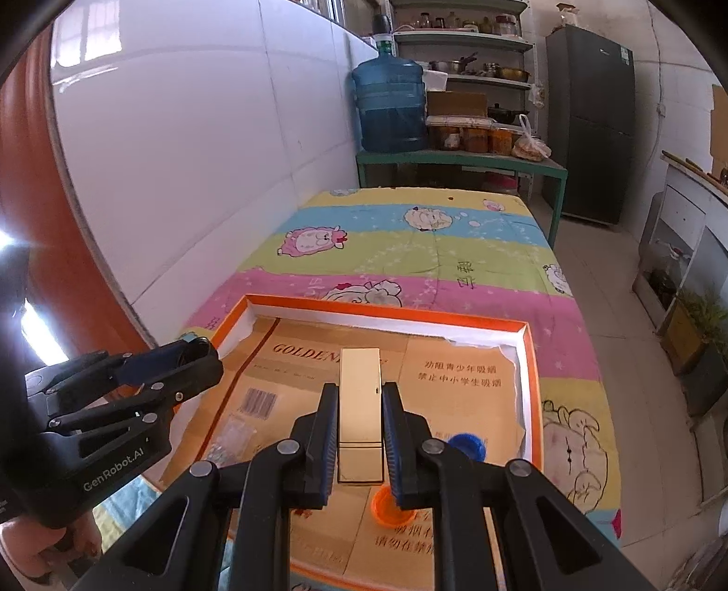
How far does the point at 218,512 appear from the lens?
2.06 inches

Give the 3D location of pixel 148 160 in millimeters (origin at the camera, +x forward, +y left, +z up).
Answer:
(250, 262, 174)

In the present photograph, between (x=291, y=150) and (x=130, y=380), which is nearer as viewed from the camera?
(x=130, y=380)

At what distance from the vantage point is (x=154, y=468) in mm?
167

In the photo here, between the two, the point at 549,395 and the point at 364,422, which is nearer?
the point at 364,422

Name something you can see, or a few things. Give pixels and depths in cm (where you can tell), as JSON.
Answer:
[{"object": "blue water jug", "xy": [391, 108]}, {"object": "blue cap", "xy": [468, 445]}, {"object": "white tiled wall", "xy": [201, 169], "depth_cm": 34.2}, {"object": "dark fridge", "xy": [594, 117]}, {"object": "slim gold box", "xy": [360, 402], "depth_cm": 10.8}]

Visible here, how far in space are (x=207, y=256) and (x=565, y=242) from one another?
5.843ft

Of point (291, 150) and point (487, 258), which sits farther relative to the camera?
point (291, 150)

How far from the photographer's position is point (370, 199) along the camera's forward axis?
59.8 centimetres

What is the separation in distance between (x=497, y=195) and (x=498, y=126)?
0.610m

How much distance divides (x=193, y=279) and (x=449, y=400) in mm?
359

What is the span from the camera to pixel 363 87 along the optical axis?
2.832 feet

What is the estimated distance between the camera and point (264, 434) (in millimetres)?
203

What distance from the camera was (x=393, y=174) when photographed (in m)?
1.639

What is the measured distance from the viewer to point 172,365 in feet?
0.505

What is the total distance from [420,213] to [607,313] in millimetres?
1078

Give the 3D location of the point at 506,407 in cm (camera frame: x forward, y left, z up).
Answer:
(19.7, -11.6, -8.8)

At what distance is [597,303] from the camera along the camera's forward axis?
985mm
